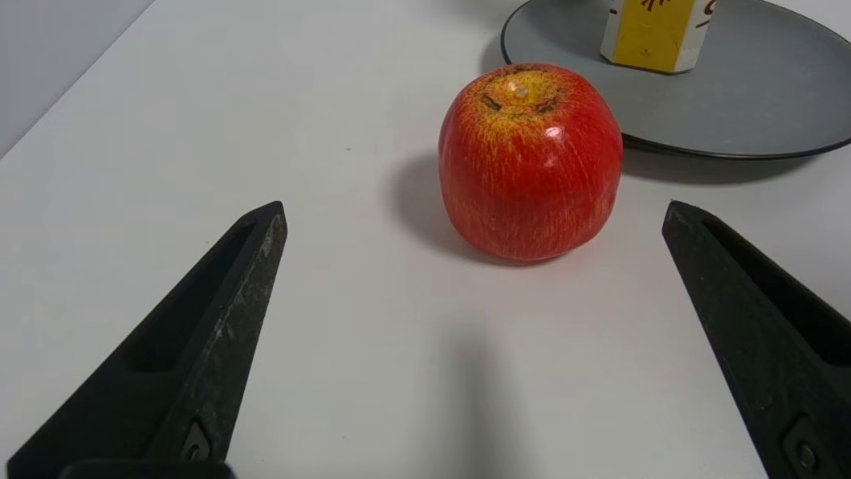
Query: What's the range from the camera to the plate?
Options: 63 centimeters | 31 centimeters | 8 centimeters | 15 centimeters
Result: 31 centimeters
Query: In this image, is the red apple narrower than 4.5 centimeters?
Options: No | Yes
Result: No
Query: Taking depth into account, what's the distance between the red apple at column 531, row 163 and the plate at column 770, row 97?
Options: 31 centimeters | 22 centimeters
Result: 22 centimeters
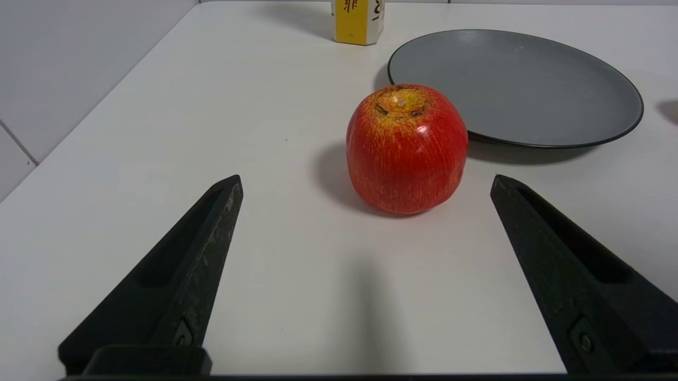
Query: What's the range from the camera to the red apple?
Options: 10 centimeters | 6 centimeters | 19 centimeters | 34 centimeters
Result: 19 centimeters
Query: Taking depth into account, what's the distance between the red apple at column 407, row 147 and the plate at column 516, row 88?
Options: 22 centimeters | 40 centimeters
Result: 22 centimeters
